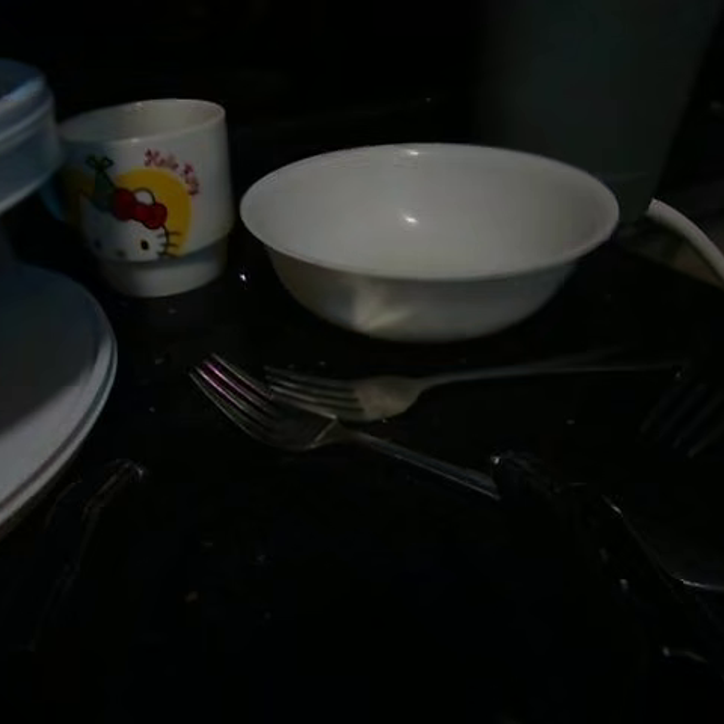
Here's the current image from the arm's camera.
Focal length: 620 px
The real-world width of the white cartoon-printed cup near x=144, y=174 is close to 8.0 centimeters.
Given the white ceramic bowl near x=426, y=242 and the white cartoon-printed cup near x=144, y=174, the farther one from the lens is the white ceramic bowl.
